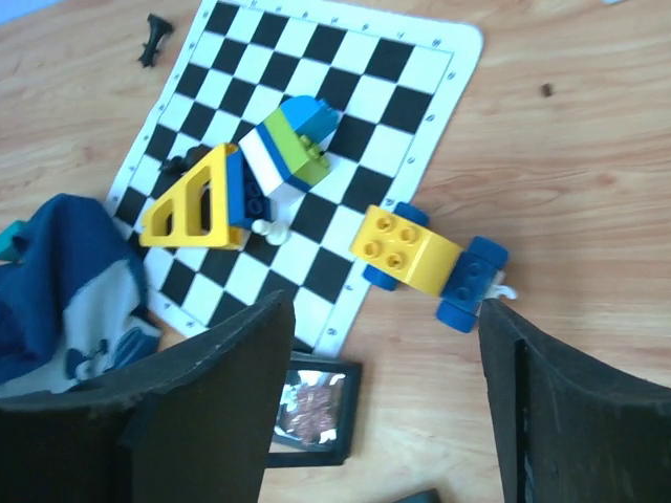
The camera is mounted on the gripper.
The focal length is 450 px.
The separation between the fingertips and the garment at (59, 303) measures 0.402 metres.
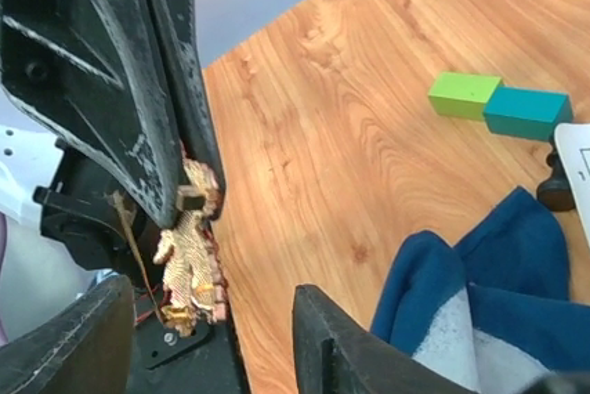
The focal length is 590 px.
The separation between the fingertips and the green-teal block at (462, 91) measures 0.362 metres.
